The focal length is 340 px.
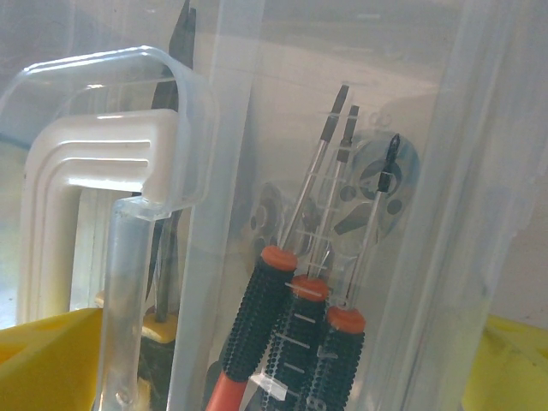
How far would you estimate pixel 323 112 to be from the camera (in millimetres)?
173

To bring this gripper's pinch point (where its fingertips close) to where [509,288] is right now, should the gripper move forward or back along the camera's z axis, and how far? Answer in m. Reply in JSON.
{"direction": "forward", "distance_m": 0.055}

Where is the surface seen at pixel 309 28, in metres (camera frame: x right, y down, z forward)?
(0.019, -0.092, 0.175)

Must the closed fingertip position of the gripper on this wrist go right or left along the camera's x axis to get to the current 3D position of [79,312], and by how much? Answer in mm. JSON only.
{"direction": "left", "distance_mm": 52}

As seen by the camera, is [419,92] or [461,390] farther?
[419,92]

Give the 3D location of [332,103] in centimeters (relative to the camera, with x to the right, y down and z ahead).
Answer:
(3.0, -5.1, 16.8)

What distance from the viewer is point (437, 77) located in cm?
15.2

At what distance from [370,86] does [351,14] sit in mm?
38

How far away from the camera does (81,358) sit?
82 millimetres

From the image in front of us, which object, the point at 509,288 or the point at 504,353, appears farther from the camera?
the point at 509,288

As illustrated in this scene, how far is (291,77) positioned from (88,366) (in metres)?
0.16

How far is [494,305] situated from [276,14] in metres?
0.18

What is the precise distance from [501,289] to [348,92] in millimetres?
116

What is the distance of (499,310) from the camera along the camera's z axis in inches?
5.94

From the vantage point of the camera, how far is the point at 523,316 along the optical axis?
14.8 cm

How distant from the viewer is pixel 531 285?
0.14 m

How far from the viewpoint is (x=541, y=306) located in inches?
5.69

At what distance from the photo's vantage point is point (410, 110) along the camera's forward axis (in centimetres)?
15.7

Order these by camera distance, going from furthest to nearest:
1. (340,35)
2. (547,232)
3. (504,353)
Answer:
(340,35) → (547,232) → (504,353)

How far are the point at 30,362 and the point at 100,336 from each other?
26mm

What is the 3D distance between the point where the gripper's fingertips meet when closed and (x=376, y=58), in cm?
13.4

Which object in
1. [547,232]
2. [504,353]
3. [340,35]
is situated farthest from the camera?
[340,35]

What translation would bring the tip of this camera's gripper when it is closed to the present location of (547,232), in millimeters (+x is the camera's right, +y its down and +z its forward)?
(115, -22, 47)

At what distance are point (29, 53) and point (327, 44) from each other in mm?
234

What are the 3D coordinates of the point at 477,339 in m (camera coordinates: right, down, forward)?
(0.049, 0.032, 0.080)

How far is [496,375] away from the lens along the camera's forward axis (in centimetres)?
7.4

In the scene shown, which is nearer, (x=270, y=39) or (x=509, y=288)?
(x=509, y=288)
